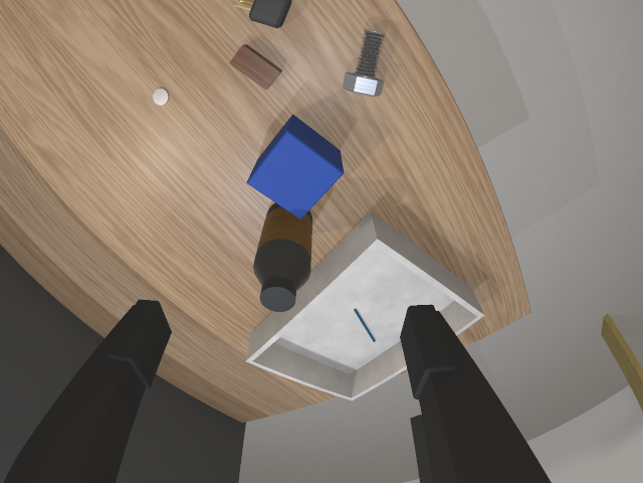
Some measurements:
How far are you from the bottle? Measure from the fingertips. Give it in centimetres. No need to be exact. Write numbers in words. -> Nineteen centimetres.
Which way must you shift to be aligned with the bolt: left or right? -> Right.
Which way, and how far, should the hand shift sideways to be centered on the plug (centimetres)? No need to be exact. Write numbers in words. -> Three centimetres left.
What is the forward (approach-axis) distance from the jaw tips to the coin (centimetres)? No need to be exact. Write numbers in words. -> Twenty-five centimetres.
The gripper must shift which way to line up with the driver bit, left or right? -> Right.
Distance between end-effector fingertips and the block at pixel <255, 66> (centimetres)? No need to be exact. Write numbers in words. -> Twenty-four centimetres.
